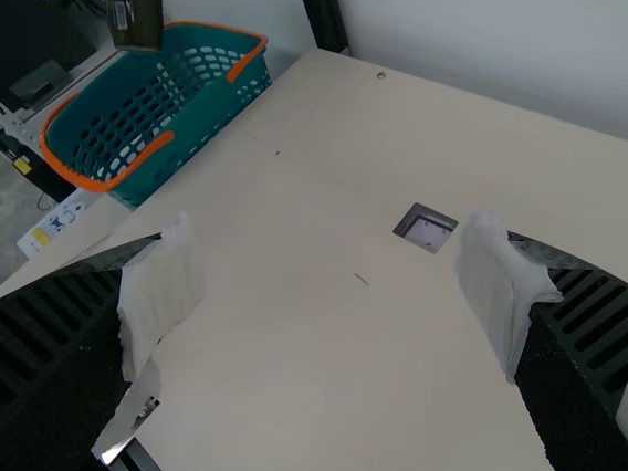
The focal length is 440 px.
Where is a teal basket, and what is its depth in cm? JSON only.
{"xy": [118, 137], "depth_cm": 81.2}
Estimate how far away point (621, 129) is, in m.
0.558
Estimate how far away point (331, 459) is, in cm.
41.3
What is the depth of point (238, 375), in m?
0.477
